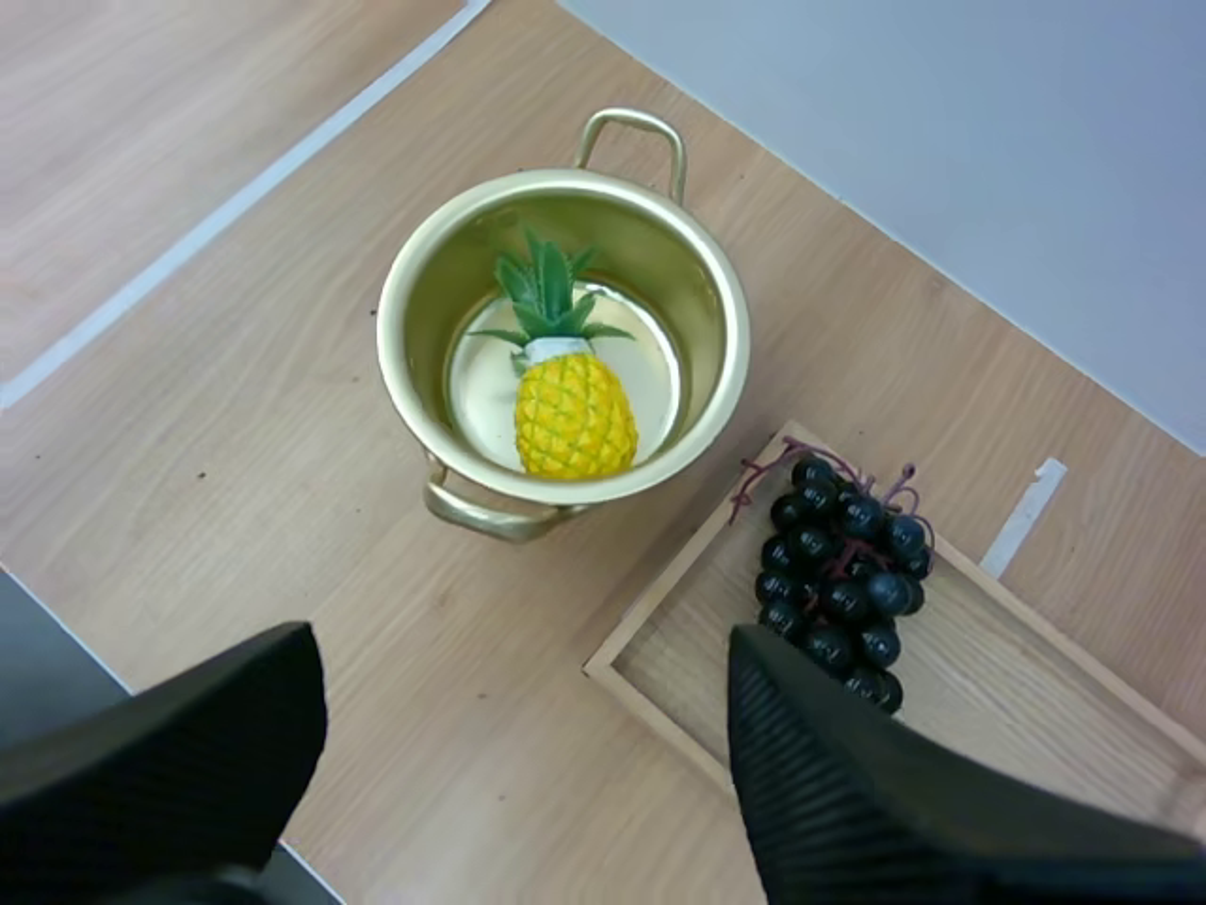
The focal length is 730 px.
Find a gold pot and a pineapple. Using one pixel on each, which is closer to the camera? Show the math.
Gold pot: pixel (664, 278), depth ≈ 37.3 cm
Pineapple: pixel (575, 428), depth ≈ 32.5 cm
Compare the depths: 32.5 < 37.3
Closer to the camera: pineapple
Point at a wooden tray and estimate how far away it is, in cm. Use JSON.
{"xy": [999, 687], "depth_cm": 34.9}
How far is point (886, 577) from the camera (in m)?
0.318
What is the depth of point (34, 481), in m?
0.357
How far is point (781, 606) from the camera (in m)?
0.315
